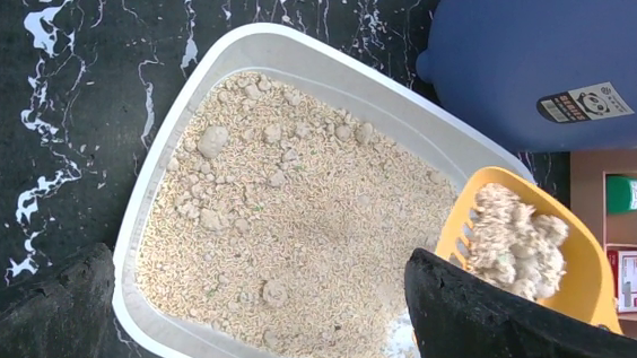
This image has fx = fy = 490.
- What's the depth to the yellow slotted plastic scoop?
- 260 millimetres
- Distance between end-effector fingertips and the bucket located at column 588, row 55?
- 298 millimetres
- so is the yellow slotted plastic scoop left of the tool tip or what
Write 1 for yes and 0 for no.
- 0
